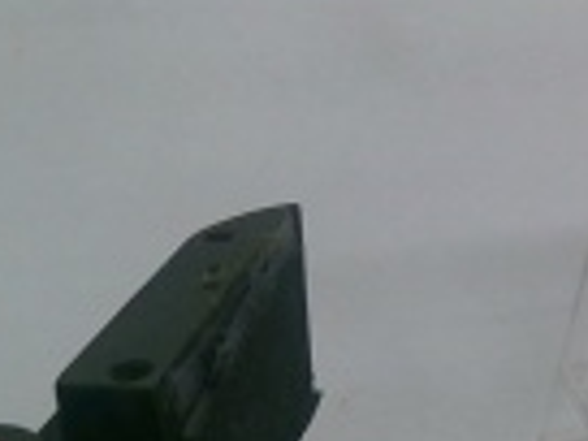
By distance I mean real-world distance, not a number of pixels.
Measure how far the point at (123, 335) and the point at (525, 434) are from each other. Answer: Roughly 16.4 cm in a straight line.
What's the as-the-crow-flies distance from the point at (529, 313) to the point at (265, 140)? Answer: 10.4 cm
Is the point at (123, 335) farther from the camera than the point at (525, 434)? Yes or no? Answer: no
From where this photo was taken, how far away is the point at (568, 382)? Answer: 23.0 cm.
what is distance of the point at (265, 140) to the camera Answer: Close to 30.4 cm.
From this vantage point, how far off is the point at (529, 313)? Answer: That's 24.8 cm.
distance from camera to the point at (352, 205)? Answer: Roughly 28.2 cm from the viewpoint.
